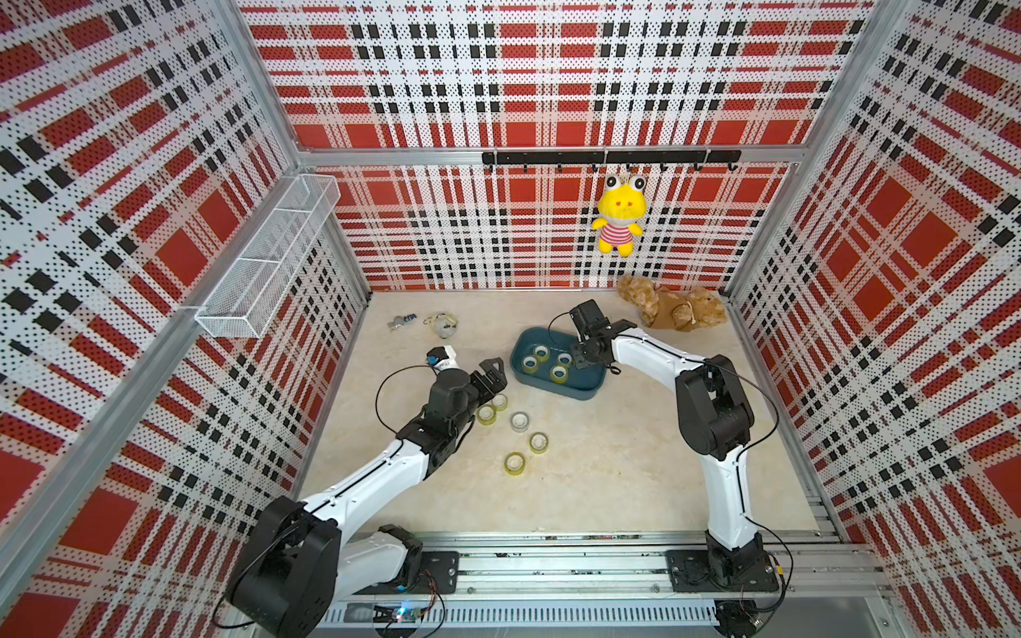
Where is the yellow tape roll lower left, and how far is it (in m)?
(514, 464), 0.890 m
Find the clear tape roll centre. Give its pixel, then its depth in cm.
(519, 421), 95.3 cm
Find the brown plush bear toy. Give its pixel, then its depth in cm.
(658, 309), 107.9 cm
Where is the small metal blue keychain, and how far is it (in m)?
(399, 321), 1.145 m
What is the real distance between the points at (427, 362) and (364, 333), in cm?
51.6
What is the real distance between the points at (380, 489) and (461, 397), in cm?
19.0
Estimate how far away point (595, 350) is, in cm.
77.1
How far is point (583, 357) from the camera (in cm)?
91.6
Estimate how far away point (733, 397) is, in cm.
57.5
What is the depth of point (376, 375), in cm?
105.2
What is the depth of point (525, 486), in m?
0.861
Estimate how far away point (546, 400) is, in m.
1.001
